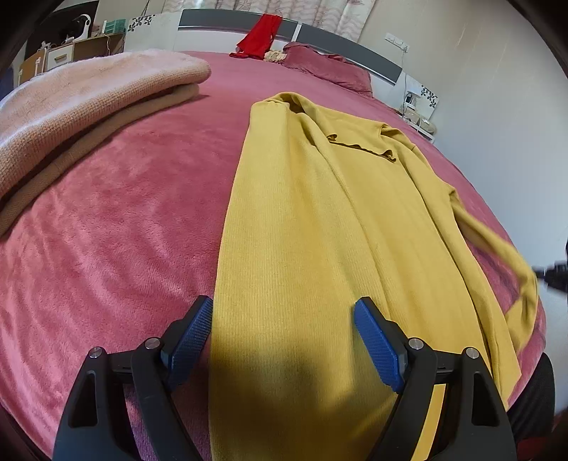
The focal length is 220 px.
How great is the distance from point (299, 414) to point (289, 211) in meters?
0.127

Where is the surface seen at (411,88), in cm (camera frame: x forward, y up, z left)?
(131.9, 130.9, -110.1)

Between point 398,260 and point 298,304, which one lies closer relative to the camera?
point 298,304

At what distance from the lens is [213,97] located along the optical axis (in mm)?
337

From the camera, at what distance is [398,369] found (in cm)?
6.3

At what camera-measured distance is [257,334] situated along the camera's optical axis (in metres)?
0.104

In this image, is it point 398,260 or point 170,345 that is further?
point 398,260

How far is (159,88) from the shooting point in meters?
0.214

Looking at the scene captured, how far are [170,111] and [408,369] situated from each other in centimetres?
37.2

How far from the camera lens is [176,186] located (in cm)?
17.0

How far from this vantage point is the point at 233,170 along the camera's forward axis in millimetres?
203

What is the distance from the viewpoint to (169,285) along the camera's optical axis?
0.119m

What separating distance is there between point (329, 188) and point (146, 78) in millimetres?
279

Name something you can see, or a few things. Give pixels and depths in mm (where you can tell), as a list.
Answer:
- yellow sweater (312, 220): 165 mm
- raised sleeve (504, 255)
- red garment (259, 35)
- white wall (497, 89)
- pink pillow (327, 67): 1162 mm
- pink bed (117, 227): 130 mm

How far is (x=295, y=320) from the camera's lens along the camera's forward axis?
0.112 m

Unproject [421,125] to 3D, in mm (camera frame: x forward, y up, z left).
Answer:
(1419, 980, -1170)

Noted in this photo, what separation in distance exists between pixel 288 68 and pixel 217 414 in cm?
155.9
